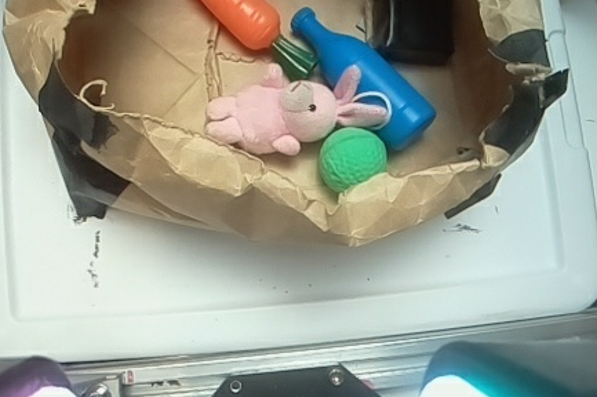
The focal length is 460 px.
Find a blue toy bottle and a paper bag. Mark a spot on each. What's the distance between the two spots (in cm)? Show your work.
Blue toy bottle: pixel (338, 51), depth ≈ 27.6 cm
Paper bag: pixel (117, 53), depth ≈ 29.6 cm
Difference across the image ≈ 14.1 cm
Depth difference = 29.6 − 27.6 = 2.0 cm
Straight-line distance = √(difference across the image² + depth difference²) = √(14.1² + 2.0²) = 14.2 cm
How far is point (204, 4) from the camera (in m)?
0.291
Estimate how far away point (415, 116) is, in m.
0.256
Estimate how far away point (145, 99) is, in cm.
29.3
